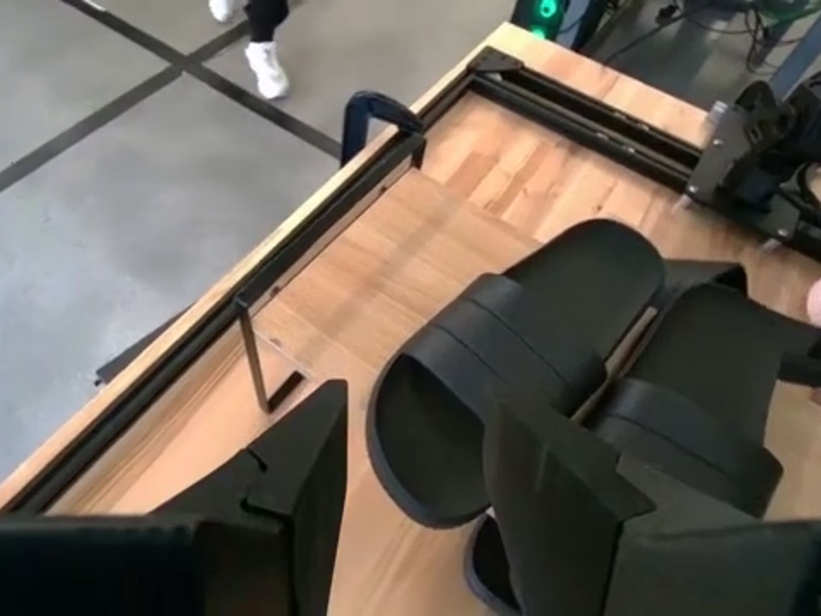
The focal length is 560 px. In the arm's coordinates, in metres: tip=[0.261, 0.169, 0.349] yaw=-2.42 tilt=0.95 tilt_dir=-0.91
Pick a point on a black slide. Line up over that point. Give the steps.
Black slide: pixel (531, 331)
Spot straight below the gripper: (354, 614)
Error right in the image ≈ 0.089 m
Error up in the image ≈ 0.121 m
Image right, in the arm's axes = (cos(yaw), sin(yaw)) = (cos(-2.42), sin(-2.42)) = (-0.751, -0.661)
Image up, in the arm's axes = (-sin(yaw), cos(yaw)) = (0.661, -0.751)
Move = error right × image right + error up × image up = 0.089 × (-0.751, -0.661) + 0.121 × (0.661, -0.751) = (0.013, -0.150) m
Goal = tip + move = (0.261, 0.169) + (0.013, -0.150) = (0.274, 0.019) m
Distance to move = √(0.013² + (-0.150)²) = 0.151 m
Lined up already (within 0.02 m)? 0.151 ≥ 0.02, so no
